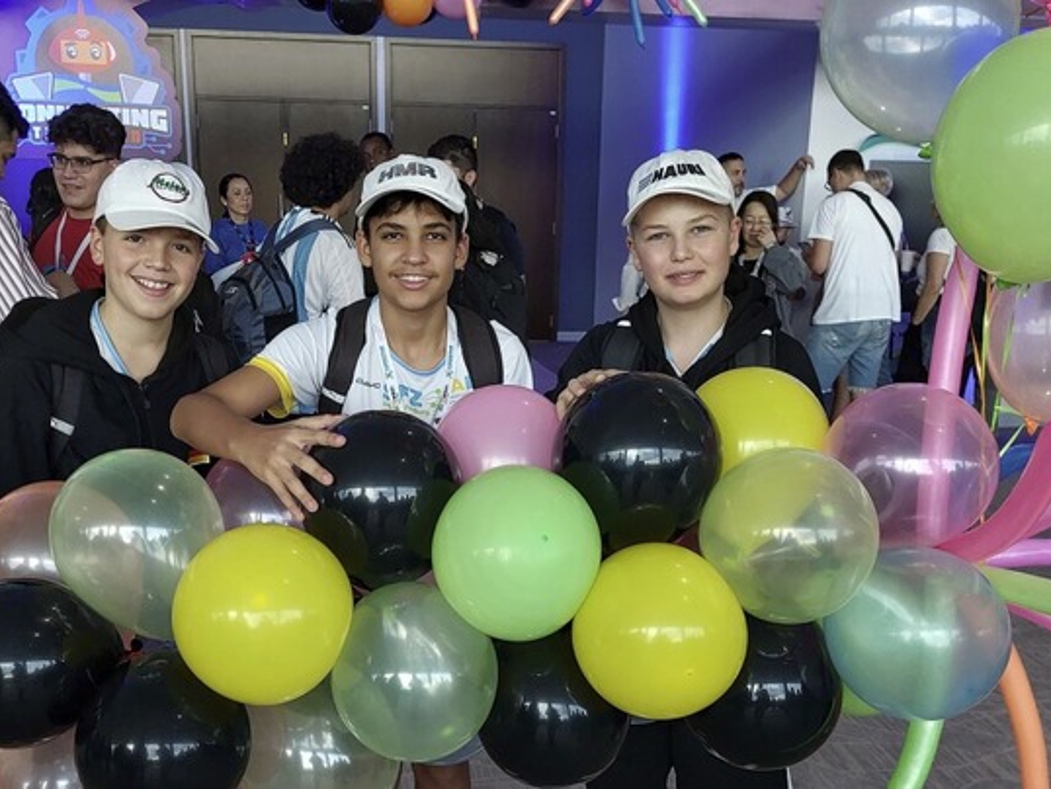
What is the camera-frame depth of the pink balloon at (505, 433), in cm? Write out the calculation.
Edge pixels: (437, 427), (560, 427)
True size across the line of sight ≈ 17.0 cm
Size in the image = 560 - 437 = 123 px
Focal length ≈ 970 px
Depth = focal length × true size / size in the image = 970 × 17.0 / 123 = 134.1 cm
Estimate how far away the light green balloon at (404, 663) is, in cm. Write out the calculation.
Edge pixels: (415, 582), (415, 763)
True size across the line of sight ≈ 22.1 cm
Size in the image = 763 - 582 = 181 px
Depth = focal length × true size / size in the image = 970 × 22.1 / 181 = 118.4 cm
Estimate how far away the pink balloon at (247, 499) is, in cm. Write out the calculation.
Edge pixels: (219, 460), (285, 525)
True size across the line of sight ≈ 12.7 cm
Size in the image = √((285 - 219)² + (525 - 460)²) = 93 px
Depth = focal length × true size / size in the image = 970 × 12.7 / 93 = 132.5 cm
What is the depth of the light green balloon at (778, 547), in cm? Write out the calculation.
Edge pixels: (697, 536), (880, 536)
True size across the line of sight ≈ 21.9 cm
Size in the image = 880 - 697 = 183 px
Depth = focal length × true size / size in the image = 970 × 21.9 / 183 = 116.1 cm
